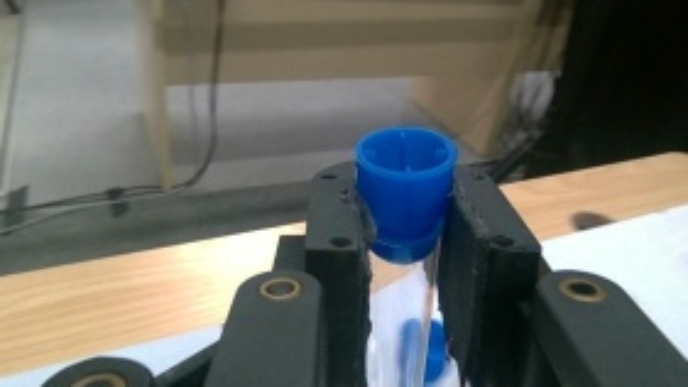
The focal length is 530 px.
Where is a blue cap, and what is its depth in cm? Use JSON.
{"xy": [405, 155], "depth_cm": 11.6}
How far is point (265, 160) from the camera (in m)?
1.809
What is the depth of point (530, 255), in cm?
8.0
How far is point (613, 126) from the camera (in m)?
1.424
